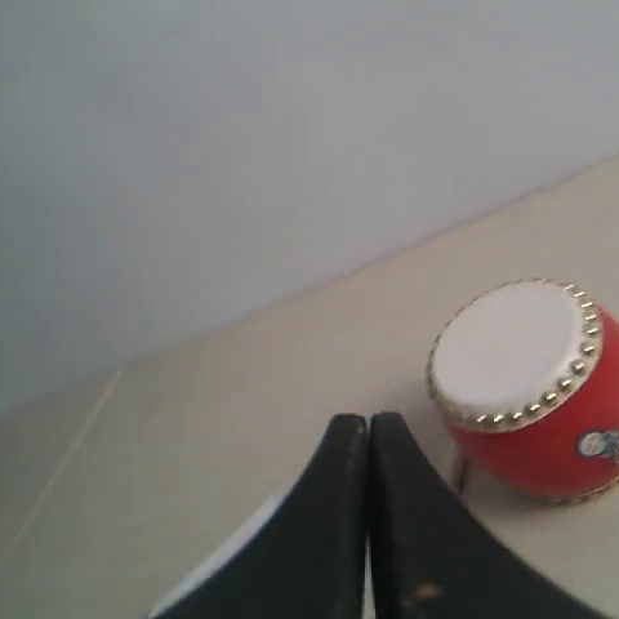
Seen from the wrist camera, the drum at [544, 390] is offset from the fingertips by 4.1 inches to the right.
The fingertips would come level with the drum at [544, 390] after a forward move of 8.6 inches.
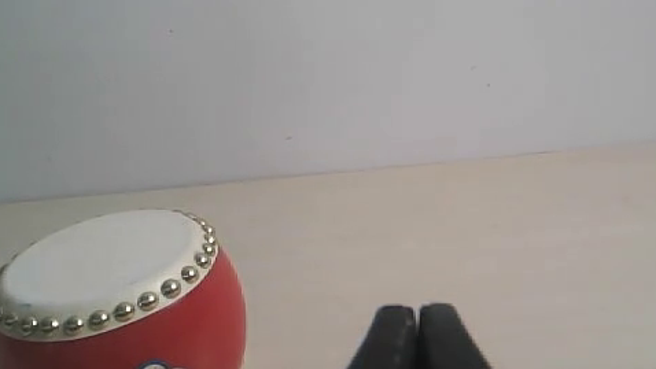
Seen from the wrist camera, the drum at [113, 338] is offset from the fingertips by 5.8 inches to the left.
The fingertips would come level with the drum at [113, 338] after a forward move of 7.4 inches.
